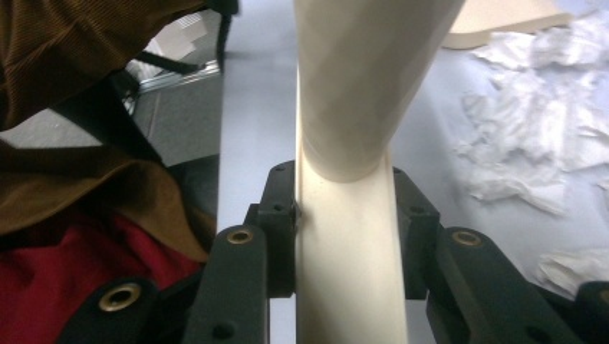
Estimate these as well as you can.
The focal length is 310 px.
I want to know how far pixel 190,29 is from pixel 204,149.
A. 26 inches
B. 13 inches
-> A.
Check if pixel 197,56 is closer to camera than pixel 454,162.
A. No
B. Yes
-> A.
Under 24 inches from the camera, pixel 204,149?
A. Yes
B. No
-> B.
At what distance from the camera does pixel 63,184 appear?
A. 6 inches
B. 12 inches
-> B.
